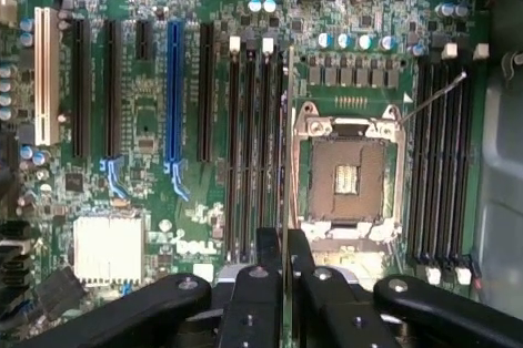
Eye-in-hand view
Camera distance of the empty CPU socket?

11.5 inches

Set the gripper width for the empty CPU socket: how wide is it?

1.9 inches

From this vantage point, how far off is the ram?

5.4 inches

